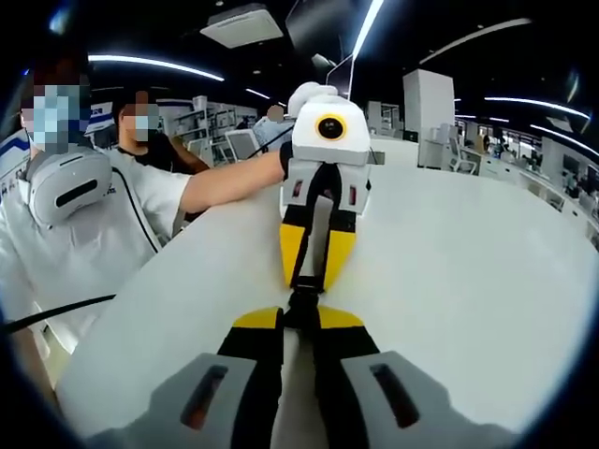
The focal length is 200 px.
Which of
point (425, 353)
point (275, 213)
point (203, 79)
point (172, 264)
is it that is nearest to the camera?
point (425, 353)

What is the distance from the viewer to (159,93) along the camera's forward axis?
116.21 inches

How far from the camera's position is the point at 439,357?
0.268 feet

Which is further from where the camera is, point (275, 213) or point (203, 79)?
point (203, 79)

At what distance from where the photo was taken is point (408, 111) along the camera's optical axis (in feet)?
12.71

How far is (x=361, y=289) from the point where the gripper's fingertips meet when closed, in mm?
45

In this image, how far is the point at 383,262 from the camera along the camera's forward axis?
174 mm

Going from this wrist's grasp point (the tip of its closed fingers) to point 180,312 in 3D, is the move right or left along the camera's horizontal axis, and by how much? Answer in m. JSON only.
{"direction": "left", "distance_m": 0.111}

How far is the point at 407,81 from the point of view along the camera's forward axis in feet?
11.35

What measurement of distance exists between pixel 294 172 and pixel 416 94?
16.456ft

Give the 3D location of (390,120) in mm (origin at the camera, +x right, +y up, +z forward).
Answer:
(2603, 2929, 4578)

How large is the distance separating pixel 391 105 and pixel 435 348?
6.03m

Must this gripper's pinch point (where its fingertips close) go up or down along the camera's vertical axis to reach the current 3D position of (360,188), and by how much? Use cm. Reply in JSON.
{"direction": "up", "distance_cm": 8.9}

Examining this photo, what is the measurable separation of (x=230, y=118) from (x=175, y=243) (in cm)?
607.7

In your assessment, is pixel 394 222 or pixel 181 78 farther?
pixel 181 78

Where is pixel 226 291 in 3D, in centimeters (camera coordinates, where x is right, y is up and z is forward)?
(-6.4, -6.0, 15.7)

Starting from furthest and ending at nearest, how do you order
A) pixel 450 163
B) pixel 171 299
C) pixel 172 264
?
pixel 450 163 → pixel 172 264 → pixel 171 299

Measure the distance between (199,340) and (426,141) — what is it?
4880 millimetres

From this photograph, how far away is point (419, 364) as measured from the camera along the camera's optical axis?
83 millimetres

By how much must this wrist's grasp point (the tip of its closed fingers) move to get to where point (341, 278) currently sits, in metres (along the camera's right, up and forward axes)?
(0.025, 0.008, 0.035)

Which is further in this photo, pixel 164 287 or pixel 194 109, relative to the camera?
pixel 194 109

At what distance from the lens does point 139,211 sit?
269 mm

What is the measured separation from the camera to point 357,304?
0.14 metres

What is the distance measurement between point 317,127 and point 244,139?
44.05 inches

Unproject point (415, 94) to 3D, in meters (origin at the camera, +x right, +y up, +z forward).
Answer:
(2.749, 3.065, 3.287)

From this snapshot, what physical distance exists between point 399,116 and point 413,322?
5.95m

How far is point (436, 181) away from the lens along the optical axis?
419 mm
